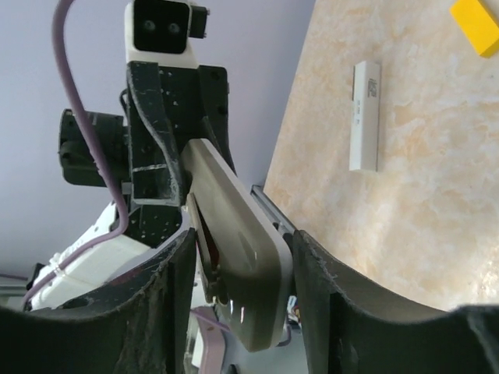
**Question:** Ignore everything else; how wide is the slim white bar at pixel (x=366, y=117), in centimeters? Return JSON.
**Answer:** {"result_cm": 3}

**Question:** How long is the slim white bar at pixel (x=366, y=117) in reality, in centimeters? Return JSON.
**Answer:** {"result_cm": 15}

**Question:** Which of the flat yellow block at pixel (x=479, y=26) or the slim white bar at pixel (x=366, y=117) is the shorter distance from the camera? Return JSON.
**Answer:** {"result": "flat yellow block"}

